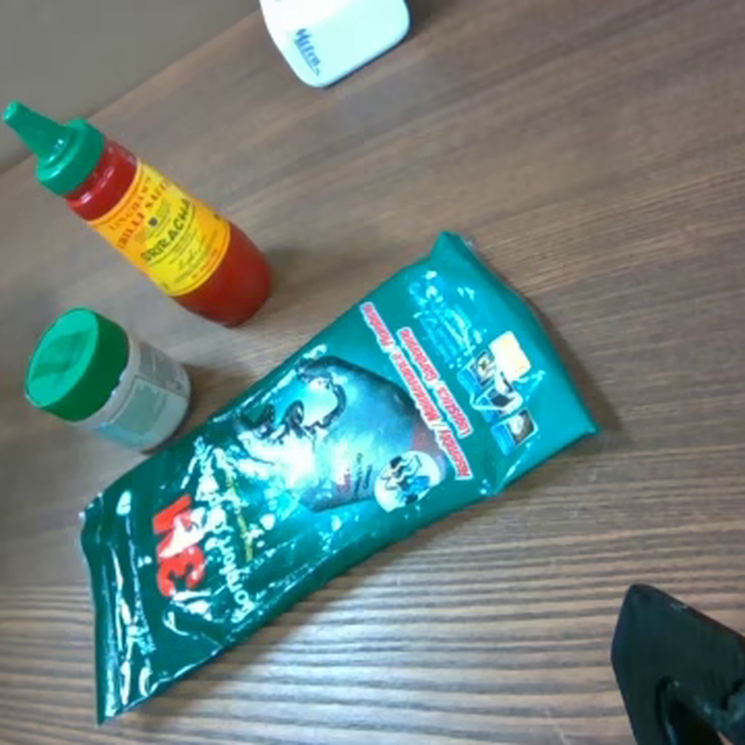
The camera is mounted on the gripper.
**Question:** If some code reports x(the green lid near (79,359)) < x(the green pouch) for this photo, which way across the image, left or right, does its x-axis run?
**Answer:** right

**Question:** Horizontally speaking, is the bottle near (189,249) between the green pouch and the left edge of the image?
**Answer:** yes

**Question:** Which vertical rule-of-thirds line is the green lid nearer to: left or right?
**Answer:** left

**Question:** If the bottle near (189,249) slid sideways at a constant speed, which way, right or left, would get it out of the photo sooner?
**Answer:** left

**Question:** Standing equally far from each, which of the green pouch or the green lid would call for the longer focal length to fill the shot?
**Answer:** the green lid

